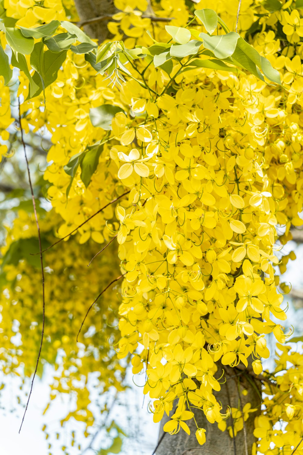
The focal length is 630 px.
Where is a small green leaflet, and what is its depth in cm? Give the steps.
Location: (210, 65)
Edges: (186, 65), (237, 69)
Apparent span = √((237 − 186)² + (69 − 65)²) = 51 px
Actual span ≈ 7.4 cm
Depth = focal length × actual span / apparent span = 630 × 7.4 / 51 = 91.4 cm
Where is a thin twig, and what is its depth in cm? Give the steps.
Location: (40, 259)
Edges: (18, 100), (20, 430)
Apparent span = √((20 − 18)² + (430 − 100)²) = 330 px
Actual span ≈ 54.2 cm
Depth = focal length × actual span / apparent span = 630 × 54.2 / 330 = 103.5 cm
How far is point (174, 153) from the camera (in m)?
0.891
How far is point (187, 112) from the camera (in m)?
0.910
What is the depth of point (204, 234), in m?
0.922
